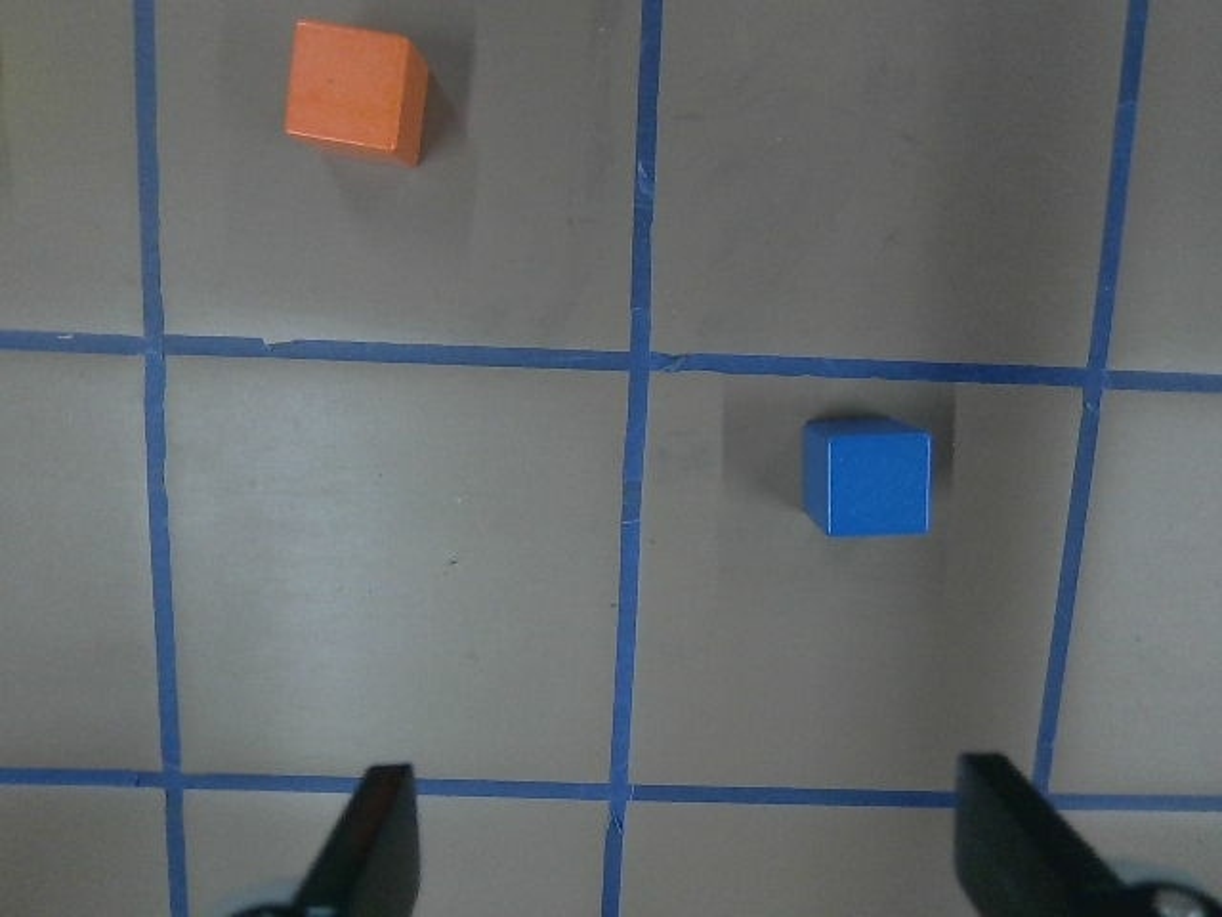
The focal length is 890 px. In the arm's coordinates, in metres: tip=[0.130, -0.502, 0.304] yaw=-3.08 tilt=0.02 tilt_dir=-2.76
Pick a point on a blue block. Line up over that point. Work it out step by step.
Blue block: at (867, 467)
Where the gripper would land: (627, 509)
Gap right in the picture ≈ 0.110 m
Gap up in the picture ≈ 0.025 m
Picture right, in the arm's axes = (cos(yaw), sin(yaw)) = (cos(-3.08), sin(-3.08)) = (-0.998, -0.062)
Picture up, in the arm's axes = (-sin(yaw), cos(yaw)) = (0.062, -0.998)
Move = gap right · picture right + gap up · picture up = 0.110 · (-0.998, -0.062) + 0.025 · (0.062, -0.998) = (-0.108, -0.032) m
Target = tip + move = (0.130, -0.502) + (-0.108, -0.032) = (0.022, -0.534) m
Distance to move = √((-0.108)² + (-0.032)²) = 0.113 m
Already lined up (within 0.02 m)? 0.113 ≥ 0.02, so no
